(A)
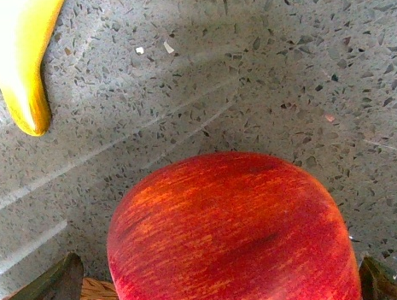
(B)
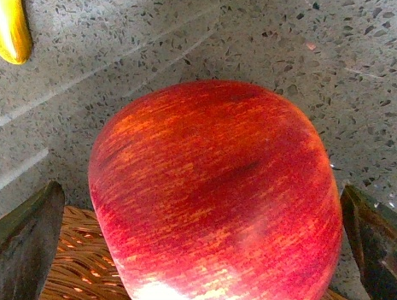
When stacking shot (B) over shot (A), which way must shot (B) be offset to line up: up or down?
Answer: down
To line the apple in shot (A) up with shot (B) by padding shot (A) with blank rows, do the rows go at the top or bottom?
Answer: bottom
